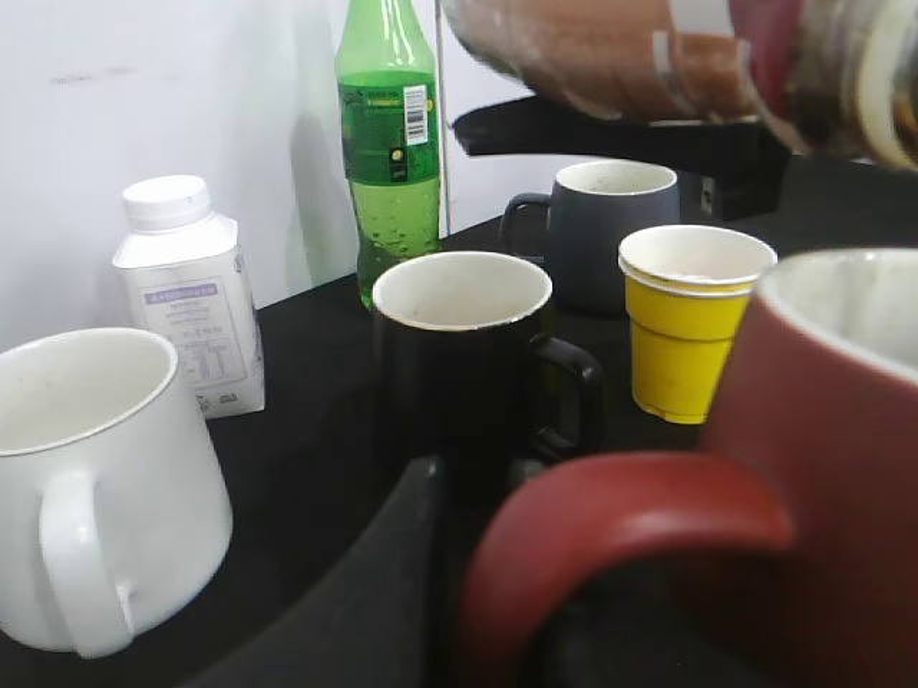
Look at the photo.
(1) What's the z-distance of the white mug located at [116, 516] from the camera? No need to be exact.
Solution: I'd say 23 cm.
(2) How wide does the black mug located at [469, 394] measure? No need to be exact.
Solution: roughly 10 cm
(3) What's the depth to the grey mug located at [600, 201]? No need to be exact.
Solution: That's 44 cm.
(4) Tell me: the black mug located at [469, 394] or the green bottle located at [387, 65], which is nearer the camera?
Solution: The black mug is nearer.
